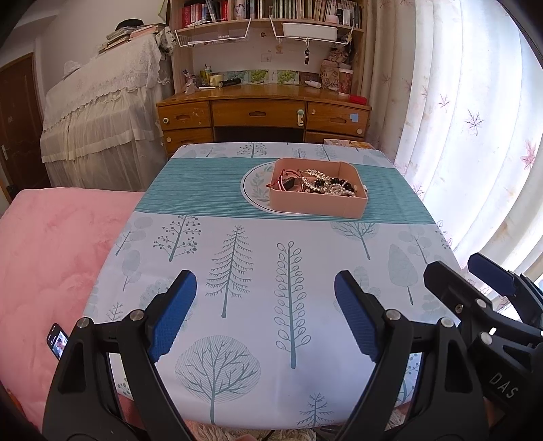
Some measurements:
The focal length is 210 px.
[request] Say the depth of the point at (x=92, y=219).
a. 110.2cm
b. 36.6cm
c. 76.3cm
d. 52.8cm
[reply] d
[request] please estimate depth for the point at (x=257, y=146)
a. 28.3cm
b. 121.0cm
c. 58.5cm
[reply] c
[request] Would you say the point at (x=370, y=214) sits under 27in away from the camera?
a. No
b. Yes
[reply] b
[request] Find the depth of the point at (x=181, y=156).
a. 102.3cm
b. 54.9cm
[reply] b
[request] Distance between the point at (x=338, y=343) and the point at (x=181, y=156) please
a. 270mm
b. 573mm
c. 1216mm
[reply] b
